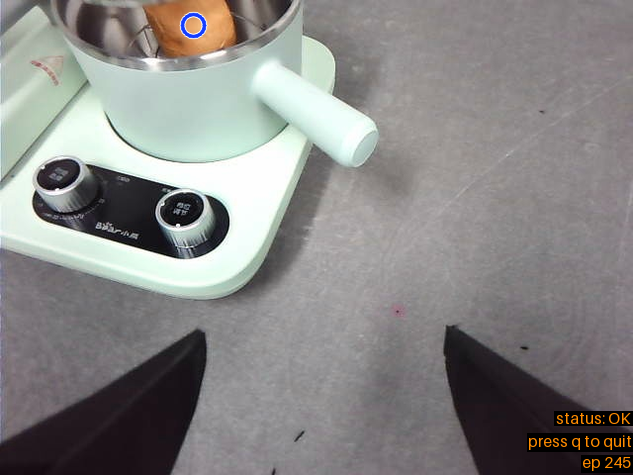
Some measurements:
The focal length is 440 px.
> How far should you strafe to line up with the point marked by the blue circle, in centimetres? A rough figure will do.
left by 9 cm
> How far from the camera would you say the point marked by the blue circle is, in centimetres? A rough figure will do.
29 cm
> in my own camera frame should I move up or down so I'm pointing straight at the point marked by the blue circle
up
